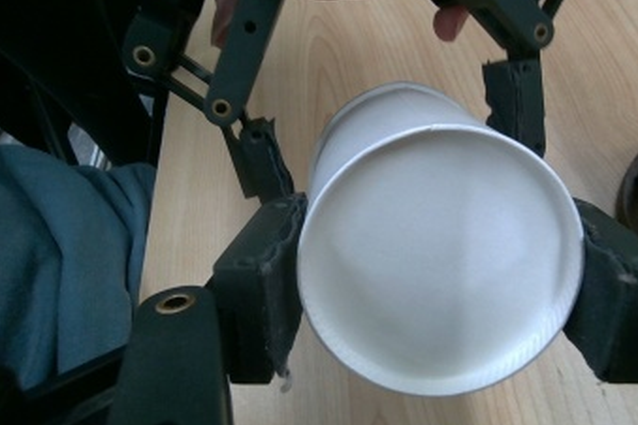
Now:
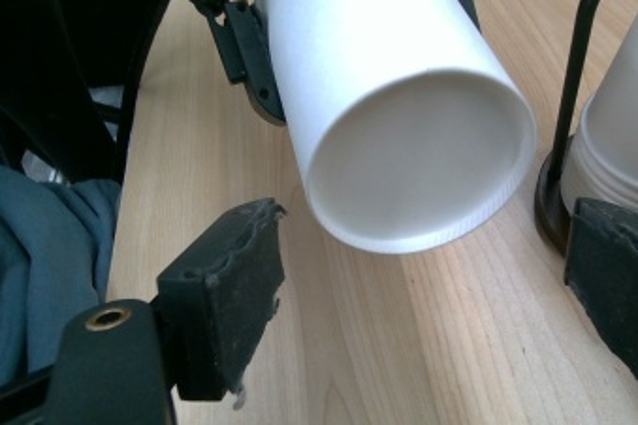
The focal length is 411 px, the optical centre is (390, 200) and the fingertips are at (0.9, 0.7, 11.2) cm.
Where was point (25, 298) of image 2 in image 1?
[57, 300]
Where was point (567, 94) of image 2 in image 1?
out of view
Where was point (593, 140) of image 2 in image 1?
out of view
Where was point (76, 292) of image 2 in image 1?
[108, 295]
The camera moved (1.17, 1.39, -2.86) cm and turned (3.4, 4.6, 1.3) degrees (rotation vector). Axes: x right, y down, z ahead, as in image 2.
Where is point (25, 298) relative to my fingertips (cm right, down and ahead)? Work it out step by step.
Same point in image 1: (57, 300)
Lens distortion: small
Without the rotation = (57, 300) rotated by (-3.4, -4.6, -1.3) degrees = (-5, 343)
Parallax in y = 343 − 298 = 45 px
Pixels from centre = 343 − 200 = 143 px
Depth = (focal length × move down − pixels from centre × move ahead) ÷ parallax = (411 × 1.39 − 143 × (-2.86)) ÷ 45 = (571.29 − (-408.98)) ÷ 45 = 980.27 ÷ 45 = 21.8 cm
Right of the camera ≈ -19.6 cm
Down from the camera ≈ 5.2 cm
From the fingertips = (right, down, depth) − fingertips = (-19.6, 5.2, 21.8) − (0.9, 0.7, 11.2) = (-20.5, 4.5, 10.6) cm
Would closing now pinch that exact spot? no
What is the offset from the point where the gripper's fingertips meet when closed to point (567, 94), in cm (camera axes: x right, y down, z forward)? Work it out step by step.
Same point in image 1: out of view, so can't triangulate
Depth ≈ 18.4 cm
Right of the camera = (x − centre x) × depth ÷ focal length = (567 − 390) × 18.4 ÷ 411 = 7.9 cm
Down from the camera = (y − centre y) × depth ÷ focal length = (94 − 200) × 18.4 ÷ 411 = -4.7 cm
From the fingertips = (right, down, depth) − fingertips = (7.9, -4.7, 18.4) − (0.9, 0.7, 11.2) = (7.0, -5.4, 7.2) cm
Would closing now pinch that exact spot? no
